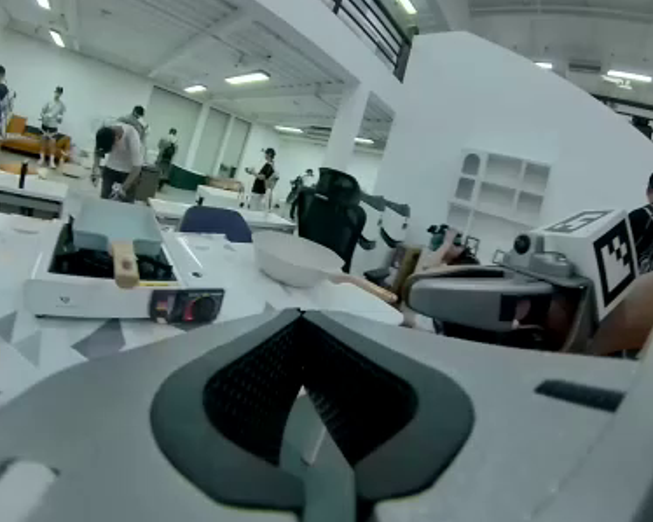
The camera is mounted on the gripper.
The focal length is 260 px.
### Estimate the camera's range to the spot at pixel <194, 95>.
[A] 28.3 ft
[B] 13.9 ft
B

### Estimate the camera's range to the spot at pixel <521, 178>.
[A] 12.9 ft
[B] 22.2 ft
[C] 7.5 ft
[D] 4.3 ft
C

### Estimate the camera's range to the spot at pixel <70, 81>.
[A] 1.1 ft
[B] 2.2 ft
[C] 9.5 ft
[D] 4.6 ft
C

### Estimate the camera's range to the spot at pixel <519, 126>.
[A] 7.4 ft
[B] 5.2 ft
A

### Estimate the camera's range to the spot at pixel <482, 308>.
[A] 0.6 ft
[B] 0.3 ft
A

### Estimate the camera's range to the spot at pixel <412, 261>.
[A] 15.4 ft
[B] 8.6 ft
B

